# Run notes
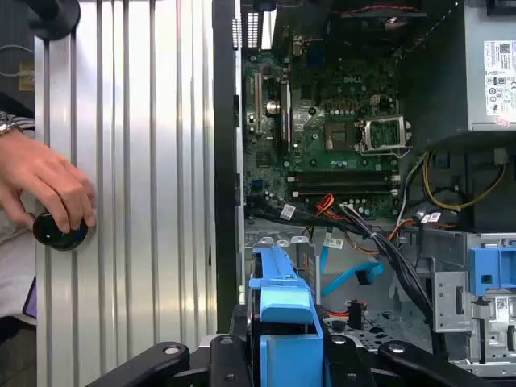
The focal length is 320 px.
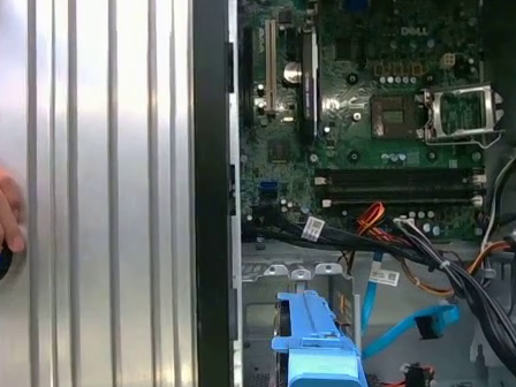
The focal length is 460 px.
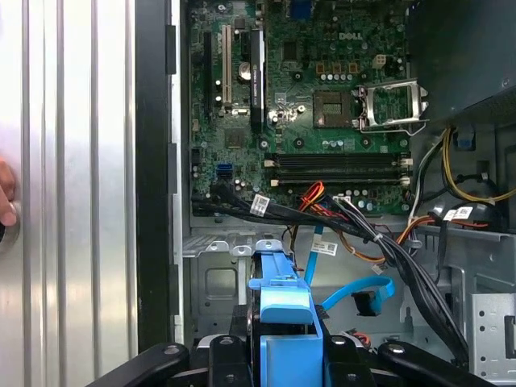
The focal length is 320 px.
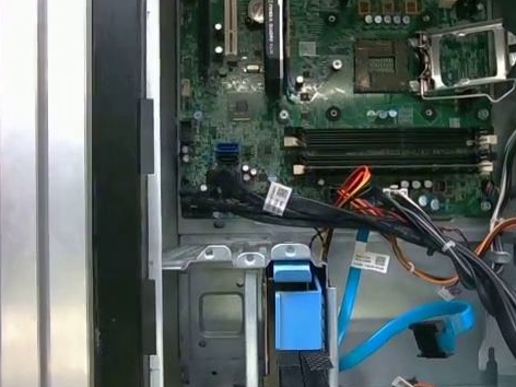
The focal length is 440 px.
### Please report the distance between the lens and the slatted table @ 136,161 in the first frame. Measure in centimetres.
47.9 centimeters

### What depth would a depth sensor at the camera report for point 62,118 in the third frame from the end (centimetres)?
46.8 centimeters

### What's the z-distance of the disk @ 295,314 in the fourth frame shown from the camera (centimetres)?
19.4 centimeters

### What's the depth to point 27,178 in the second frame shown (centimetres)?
46.5 centimeters

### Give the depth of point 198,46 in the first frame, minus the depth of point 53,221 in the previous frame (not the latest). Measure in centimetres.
11.9 centimeters

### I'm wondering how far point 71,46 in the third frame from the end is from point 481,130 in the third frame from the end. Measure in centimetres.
40.7 centimeters

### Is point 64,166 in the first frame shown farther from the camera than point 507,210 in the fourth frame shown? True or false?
True

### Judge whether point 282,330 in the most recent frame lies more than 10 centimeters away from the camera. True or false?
True

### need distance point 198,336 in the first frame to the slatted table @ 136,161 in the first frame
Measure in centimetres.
27.8 centimeters

